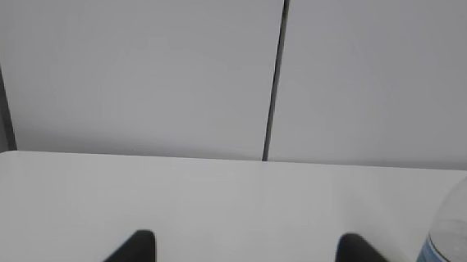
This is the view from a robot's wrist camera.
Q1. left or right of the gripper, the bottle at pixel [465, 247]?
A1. right

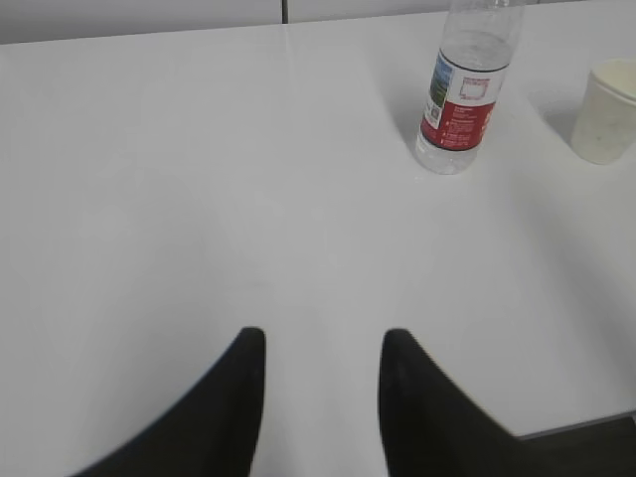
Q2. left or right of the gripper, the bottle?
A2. right

